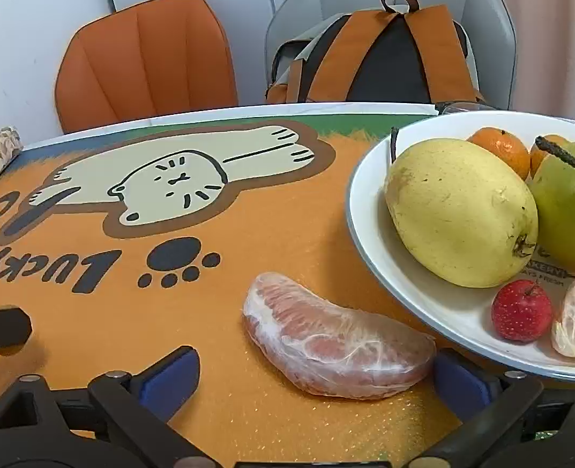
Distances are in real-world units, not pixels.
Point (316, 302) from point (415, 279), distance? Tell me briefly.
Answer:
Around 44 millimetres, point to point.
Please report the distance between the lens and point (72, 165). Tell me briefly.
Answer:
427 millimetres from the camera.
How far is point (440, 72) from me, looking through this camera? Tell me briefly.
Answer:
Maybe 519 millimetres.
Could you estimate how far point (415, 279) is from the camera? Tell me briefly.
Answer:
About 167 millimetres from the camera.
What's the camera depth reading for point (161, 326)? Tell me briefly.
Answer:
Its depth is about 201 millimetres.
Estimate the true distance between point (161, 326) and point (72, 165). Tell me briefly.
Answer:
About 325 millimetres apart.
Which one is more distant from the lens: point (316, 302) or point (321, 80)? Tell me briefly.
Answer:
Point (321, 80) is further.
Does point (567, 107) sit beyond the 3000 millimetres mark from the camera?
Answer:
No
